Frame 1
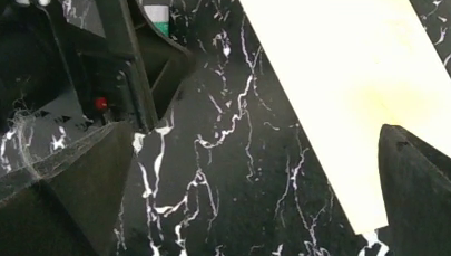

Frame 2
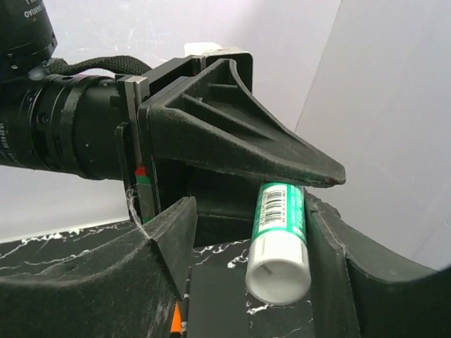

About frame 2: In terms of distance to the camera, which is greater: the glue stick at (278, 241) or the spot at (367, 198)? The spot at (367, 198)
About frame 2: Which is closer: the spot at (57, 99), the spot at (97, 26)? The spot at (57, 99)
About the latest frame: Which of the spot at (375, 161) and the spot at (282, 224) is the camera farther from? The spot at (375, 161)
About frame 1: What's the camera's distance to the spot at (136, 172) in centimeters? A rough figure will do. 46 centimetres
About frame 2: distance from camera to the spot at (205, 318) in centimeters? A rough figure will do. 58 centimetres
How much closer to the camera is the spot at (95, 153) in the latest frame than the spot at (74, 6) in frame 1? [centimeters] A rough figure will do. 27 centimetres
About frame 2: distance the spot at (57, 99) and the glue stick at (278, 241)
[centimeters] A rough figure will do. 14 centimetres
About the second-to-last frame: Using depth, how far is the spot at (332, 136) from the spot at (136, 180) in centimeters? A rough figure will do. 20 centimetres
